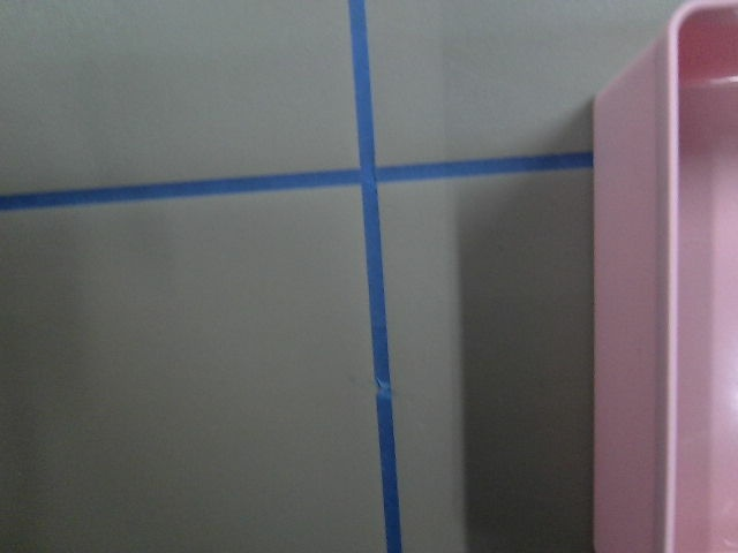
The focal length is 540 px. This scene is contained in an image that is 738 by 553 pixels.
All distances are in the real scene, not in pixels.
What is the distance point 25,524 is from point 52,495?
31 millimetres

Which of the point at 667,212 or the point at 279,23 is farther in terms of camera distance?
the point at 279,23

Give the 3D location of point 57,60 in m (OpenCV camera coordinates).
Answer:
(-0.205, -0.144, 0.351)

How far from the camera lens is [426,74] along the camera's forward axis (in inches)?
13.57

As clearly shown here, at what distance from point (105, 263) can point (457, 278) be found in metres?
0.24

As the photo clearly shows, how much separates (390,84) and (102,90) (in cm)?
18.9

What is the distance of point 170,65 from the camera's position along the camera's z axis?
348mm

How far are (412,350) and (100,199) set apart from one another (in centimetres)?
23.1

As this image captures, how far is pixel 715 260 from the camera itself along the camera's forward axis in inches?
13.67

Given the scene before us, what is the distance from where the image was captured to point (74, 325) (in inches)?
14.43

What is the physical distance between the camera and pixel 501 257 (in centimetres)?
35.5

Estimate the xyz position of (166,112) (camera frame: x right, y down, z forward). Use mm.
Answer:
(-133, -109, 350)

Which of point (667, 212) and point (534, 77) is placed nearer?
point (667, 212)

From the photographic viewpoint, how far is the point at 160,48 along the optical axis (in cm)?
34.7

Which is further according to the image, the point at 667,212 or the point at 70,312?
the point at 70,312

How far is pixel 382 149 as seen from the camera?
0.35 m

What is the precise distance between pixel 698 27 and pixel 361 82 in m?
0.19

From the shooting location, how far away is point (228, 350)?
1.195 feet

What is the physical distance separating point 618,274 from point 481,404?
124 millimetres

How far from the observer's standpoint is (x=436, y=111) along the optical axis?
0.35 metres

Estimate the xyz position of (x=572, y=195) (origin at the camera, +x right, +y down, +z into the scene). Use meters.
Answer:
(0.133, -0.055, 0.351)
